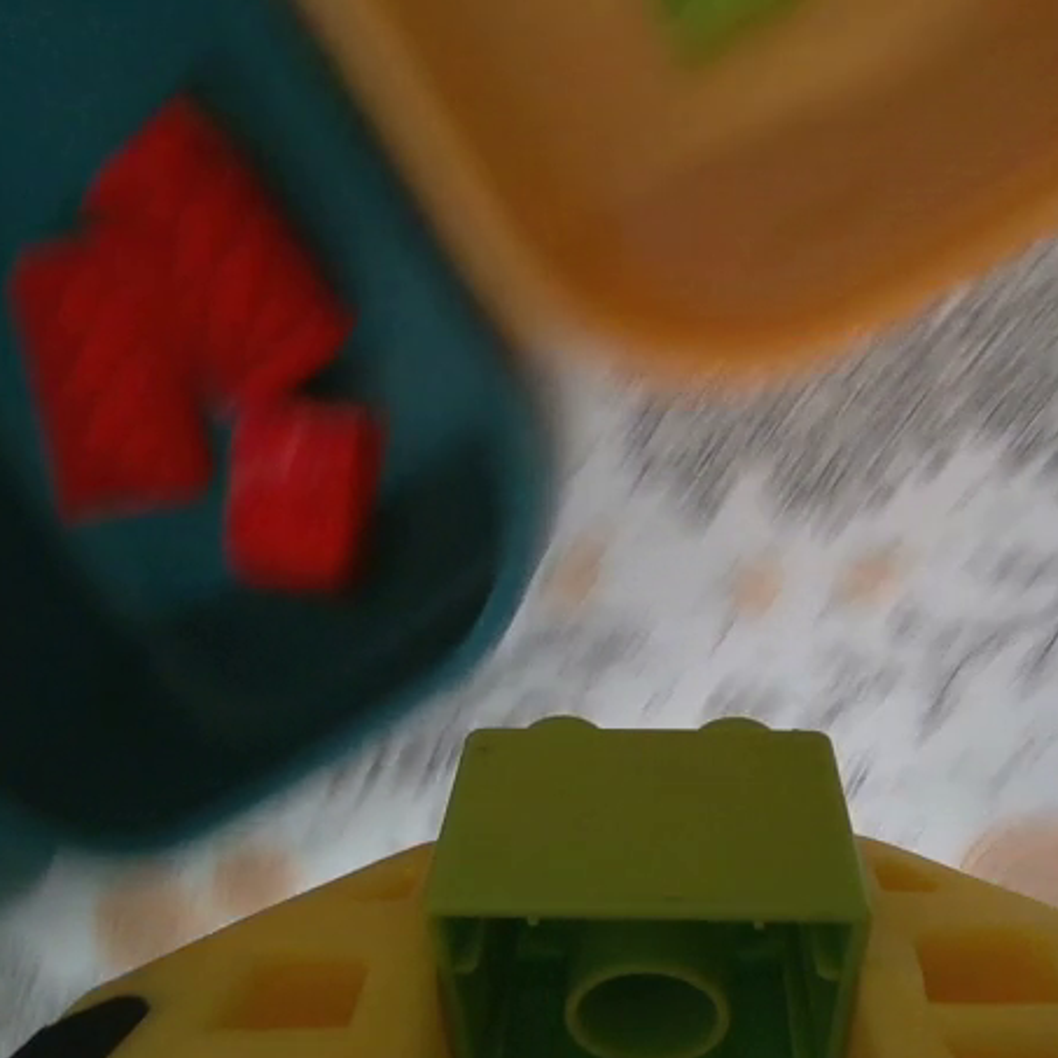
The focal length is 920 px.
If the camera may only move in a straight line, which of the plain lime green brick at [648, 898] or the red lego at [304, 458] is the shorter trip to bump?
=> the plain lime green brick
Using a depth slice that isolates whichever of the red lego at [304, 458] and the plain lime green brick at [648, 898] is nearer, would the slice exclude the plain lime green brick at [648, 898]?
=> no
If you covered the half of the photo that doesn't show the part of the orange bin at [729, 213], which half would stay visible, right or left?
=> right
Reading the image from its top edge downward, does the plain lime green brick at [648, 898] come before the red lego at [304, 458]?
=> no
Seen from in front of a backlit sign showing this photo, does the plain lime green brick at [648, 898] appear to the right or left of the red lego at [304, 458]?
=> right
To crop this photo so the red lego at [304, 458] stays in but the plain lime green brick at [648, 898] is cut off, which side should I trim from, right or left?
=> right
